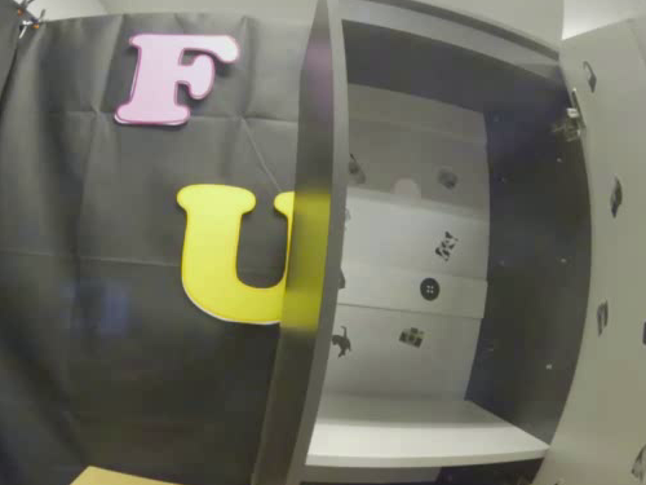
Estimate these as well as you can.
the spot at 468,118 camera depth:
84.1cm
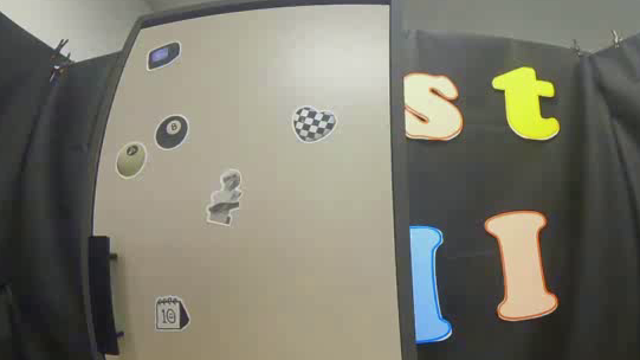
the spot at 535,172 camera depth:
95.8cm
